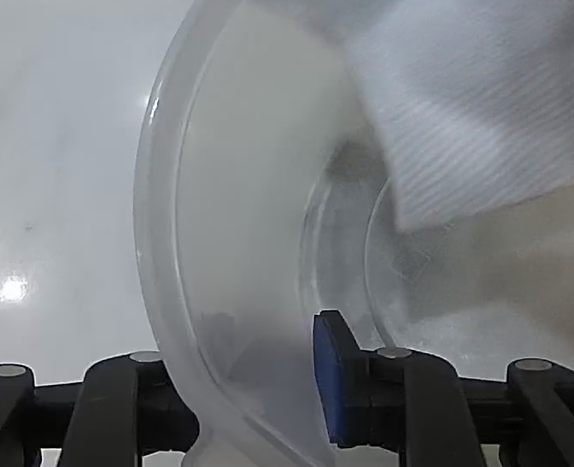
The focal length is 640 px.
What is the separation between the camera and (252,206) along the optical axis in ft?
0.61

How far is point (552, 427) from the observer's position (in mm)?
77

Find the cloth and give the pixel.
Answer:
(510, 53)

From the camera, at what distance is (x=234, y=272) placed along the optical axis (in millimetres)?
180

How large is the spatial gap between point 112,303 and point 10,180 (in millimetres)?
65

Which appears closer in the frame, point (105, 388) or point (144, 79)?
point (105, 388)

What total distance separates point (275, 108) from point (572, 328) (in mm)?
109

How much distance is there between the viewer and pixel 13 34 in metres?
0.24

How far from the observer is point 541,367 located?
9.7 cm

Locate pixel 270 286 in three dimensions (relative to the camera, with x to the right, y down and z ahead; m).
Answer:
(-0.005, 0.015, 0.180)

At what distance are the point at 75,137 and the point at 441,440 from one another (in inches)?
7.00

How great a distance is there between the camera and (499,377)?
162 millimetres

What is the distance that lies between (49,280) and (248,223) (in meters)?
0.07

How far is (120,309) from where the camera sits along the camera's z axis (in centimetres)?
19.0

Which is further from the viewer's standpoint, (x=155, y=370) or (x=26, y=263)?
(x=26, y=263)

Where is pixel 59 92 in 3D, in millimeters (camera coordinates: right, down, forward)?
(-85, -52, 223)

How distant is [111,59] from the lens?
22.4 cm
